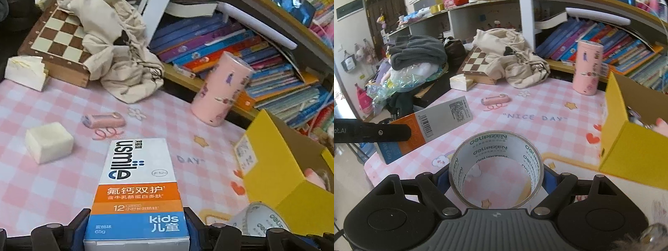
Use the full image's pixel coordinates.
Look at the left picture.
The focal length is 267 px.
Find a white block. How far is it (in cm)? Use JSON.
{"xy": [49, 142], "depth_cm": 31.2}
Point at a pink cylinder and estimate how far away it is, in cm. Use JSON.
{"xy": [221, 88], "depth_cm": 55.1}
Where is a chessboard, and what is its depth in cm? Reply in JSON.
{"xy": [63, 40], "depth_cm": 46.5}
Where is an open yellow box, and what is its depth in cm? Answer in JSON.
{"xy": [294, 178], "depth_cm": 35.6}
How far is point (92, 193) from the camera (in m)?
0.321
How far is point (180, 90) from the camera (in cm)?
71.7
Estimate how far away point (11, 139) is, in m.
0.326
